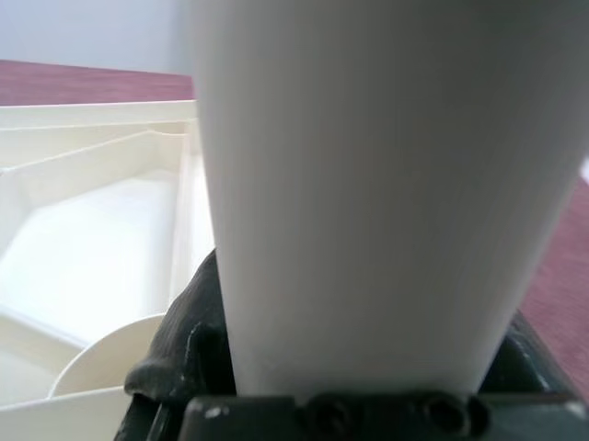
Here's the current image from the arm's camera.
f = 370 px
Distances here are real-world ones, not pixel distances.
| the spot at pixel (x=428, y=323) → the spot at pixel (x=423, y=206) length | 22mm. |
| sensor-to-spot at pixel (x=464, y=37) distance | 45mm. |
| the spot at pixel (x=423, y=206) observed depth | 54mm. |
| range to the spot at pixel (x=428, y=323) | 63mm. |
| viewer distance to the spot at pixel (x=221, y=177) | 64mm. |
